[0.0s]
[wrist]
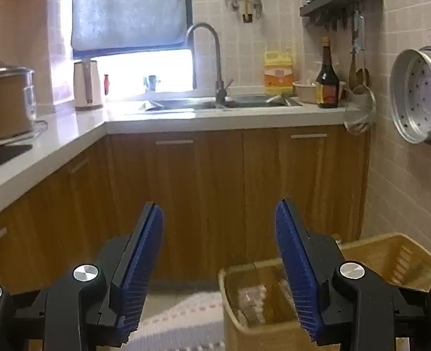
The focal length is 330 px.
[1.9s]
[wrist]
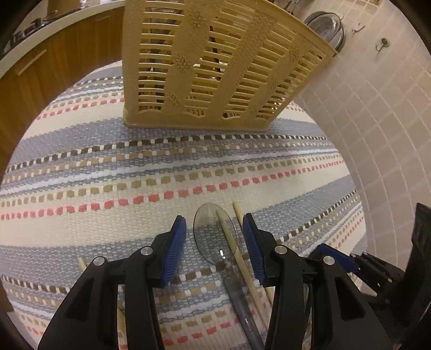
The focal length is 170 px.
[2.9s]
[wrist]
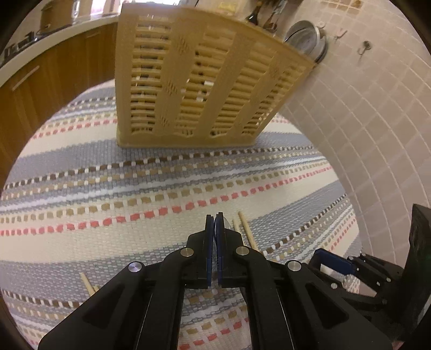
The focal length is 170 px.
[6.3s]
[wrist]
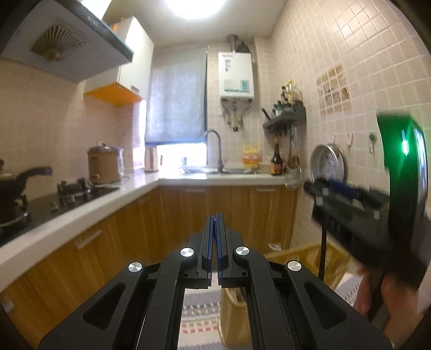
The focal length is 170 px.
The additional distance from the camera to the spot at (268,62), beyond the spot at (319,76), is 0.67 metres.
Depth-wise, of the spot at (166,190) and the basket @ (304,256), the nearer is the basket @ (304,256).
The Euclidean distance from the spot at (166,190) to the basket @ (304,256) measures 1.07 metres.
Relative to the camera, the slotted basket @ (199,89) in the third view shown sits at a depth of 0.13 metres.
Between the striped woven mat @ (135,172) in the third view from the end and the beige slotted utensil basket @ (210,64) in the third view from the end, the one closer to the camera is the beige slotted utensil basket.
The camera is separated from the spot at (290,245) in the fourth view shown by 1.23 metres.
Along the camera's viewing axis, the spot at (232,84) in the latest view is 1.44 metres out.
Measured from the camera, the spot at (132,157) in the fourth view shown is 1.45 metres away.
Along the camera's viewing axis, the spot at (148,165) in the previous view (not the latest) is 0.16 metres out.
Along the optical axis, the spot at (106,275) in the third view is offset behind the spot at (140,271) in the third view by 0.03 metres.
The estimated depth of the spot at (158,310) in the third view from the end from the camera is 0.09 metres.
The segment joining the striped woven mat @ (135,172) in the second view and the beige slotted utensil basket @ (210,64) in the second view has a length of 0.11 metres.
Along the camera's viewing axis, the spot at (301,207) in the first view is 1.30 metres out.
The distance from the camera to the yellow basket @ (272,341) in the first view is 0.21 metres.
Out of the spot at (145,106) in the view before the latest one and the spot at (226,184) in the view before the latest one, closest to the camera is the spot at (145,106) in the view before the latest one.
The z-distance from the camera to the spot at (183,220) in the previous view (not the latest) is 0.15 metres.
